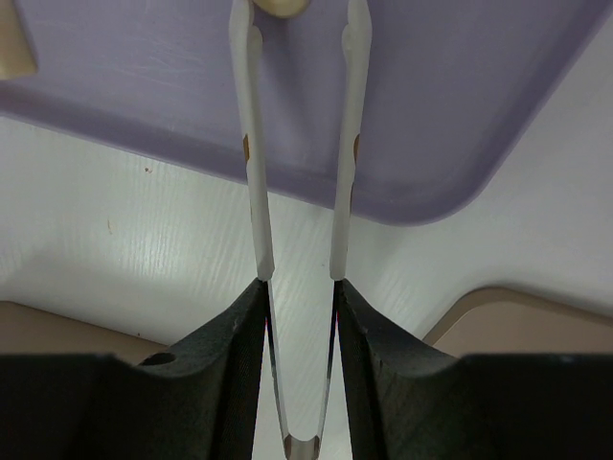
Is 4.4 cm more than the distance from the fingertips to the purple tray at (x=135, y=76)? Nope.
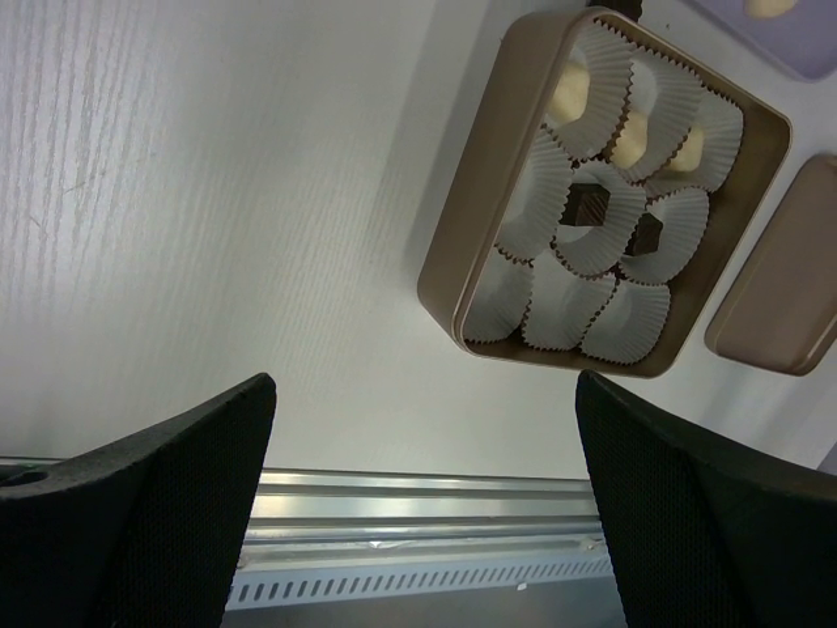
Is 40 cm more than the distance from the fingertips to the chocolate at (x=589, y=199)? Yep.
